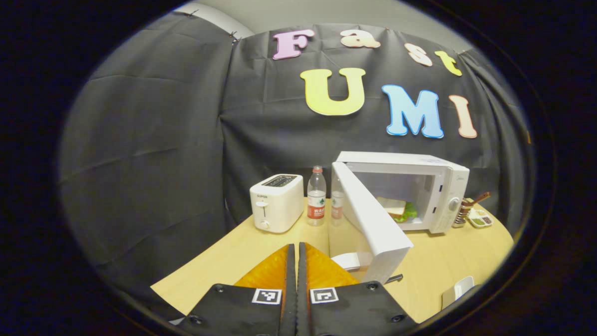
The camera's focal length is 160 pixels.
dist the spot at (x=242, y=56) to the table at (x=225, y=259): 1.296 metres
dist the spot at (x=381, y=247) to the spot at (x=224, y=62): 1.266 metres
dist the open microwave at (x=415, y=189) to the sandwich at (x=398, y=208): 0.134 metres
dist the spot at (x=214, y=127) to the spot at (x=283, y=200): 0.654 metres
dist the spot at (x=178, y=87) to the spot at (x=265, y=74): 0.515 metres
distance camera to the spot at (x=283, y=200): 0.486 metres
